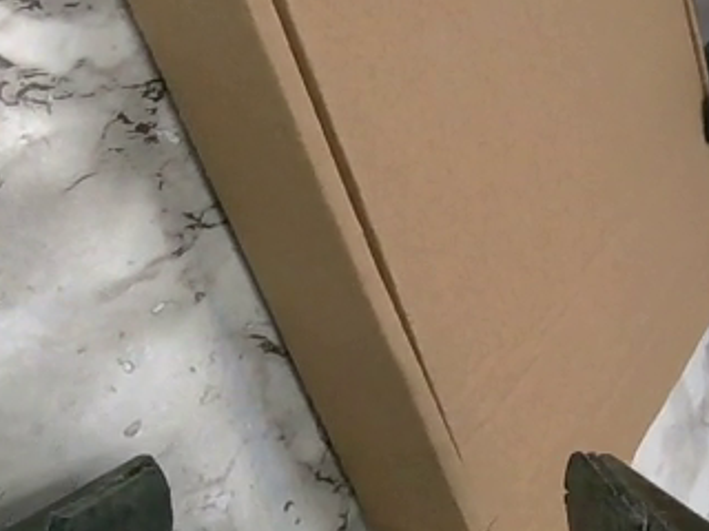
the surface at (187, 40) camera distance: 16 centimeters
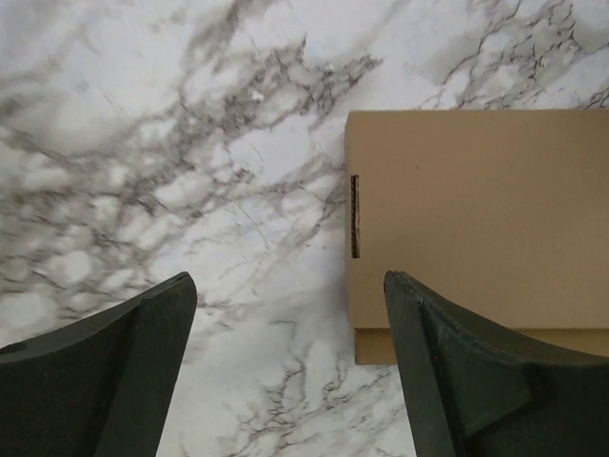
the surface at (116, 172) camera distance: 26 centimeters
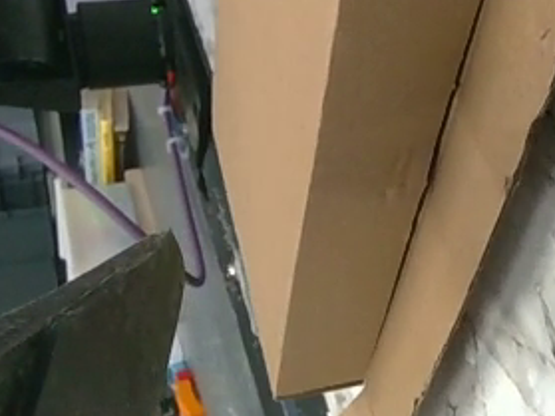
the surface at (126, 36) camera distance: 55 centimeters
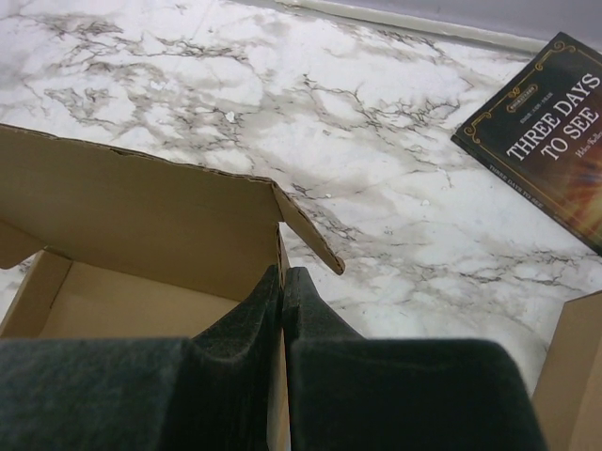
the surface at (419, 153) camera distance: 32 centimeters
